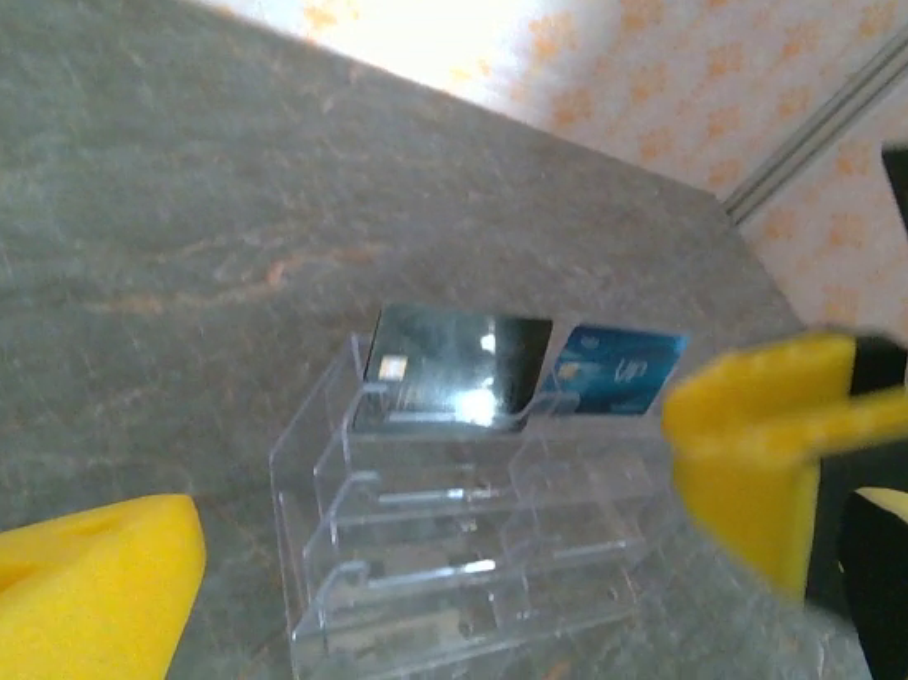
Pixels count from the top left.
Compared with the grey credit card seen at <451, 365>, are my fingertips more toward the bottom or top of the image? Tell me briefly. The fingertips are closer to the bottom edge than the grey credit card seen at <451, 365>.
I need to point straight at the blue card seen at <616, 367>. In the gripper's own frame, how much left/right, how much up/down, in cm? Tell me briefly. Shift 5.2cm right and 11.0cm down.
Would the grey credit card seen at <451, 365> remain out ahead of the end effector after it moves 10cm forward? Yes
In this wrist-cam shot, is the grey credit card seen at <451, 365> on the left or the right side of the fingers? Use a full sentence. With the gripper as reference, the grey credit card seen at <451, 365> sits to the left.
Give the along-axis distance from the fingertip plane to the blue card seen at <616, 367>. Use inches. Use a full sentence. Along the gripper's pointing direction, the blue card seen at <616, 367> lies ahead of the fingertips by 8.4in.
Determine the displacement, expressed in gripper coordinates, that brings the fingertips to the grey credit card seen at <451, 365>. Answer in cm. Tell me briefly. It's 2.7cm left, 7.7cm down and 16.1cm forward.
